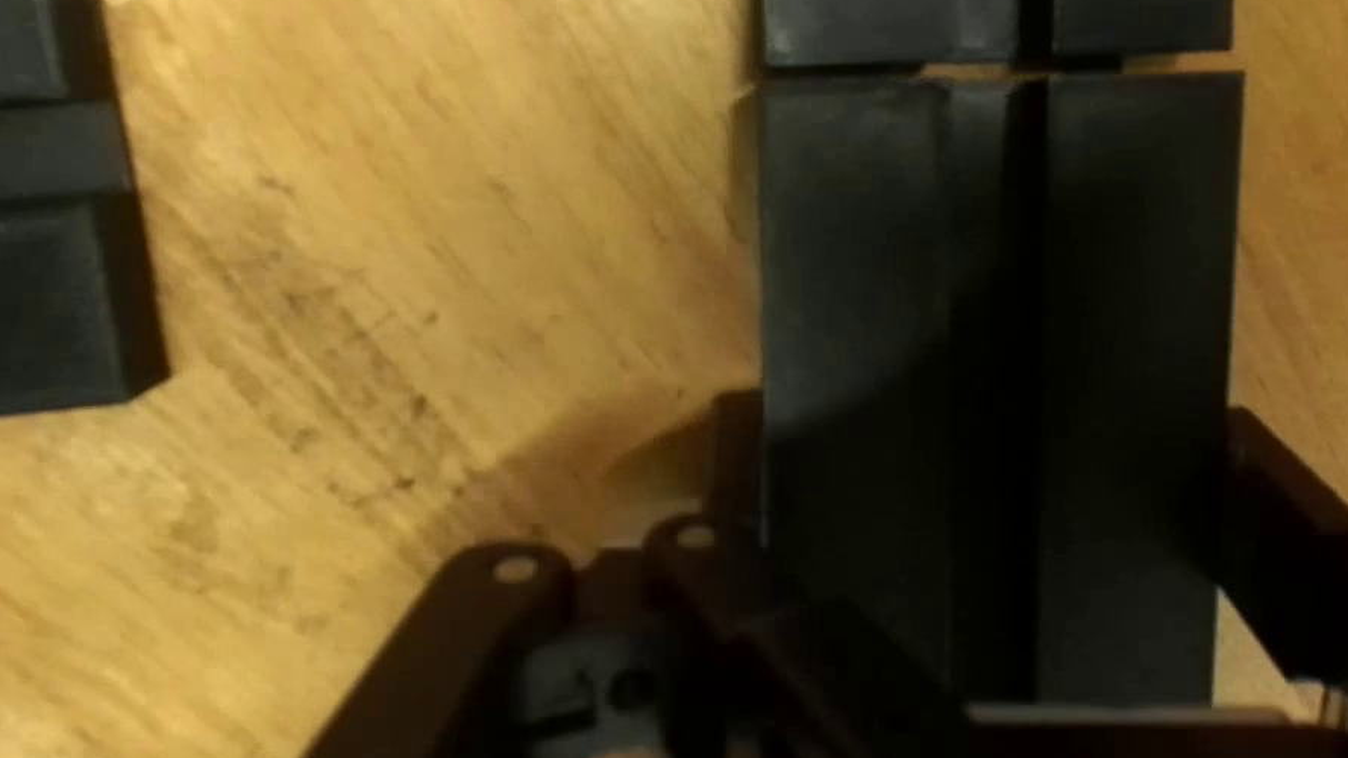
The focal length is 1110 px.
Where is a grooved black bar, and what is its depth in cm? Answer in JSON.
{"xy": [1142, 143], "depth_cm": 14.4}
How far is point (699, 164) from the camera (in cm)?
15.8
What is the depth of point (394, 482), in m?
0.160
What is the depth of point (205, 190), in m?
0.150
